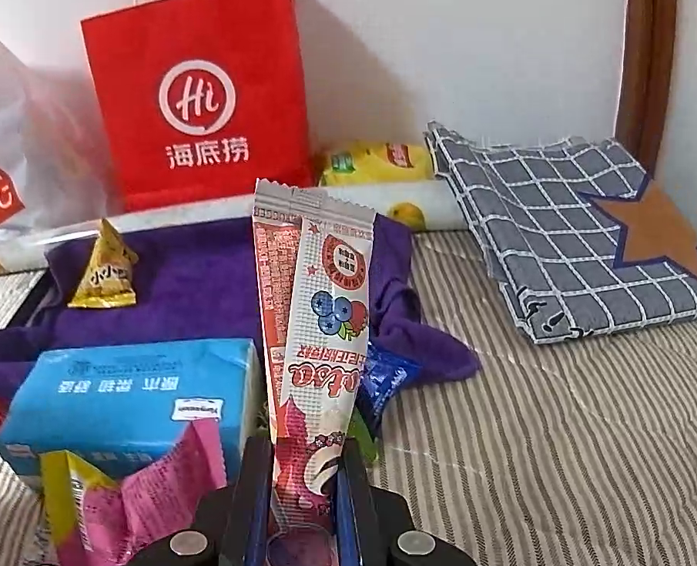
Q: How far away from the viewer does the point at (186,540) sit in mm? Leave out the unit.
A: 69
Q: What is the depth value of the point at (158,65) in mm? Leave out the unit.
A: 430
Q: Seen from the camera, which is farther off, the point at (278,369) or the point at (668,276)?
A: point at (668,276)
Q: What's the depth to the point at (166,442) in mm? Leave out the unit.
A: 212
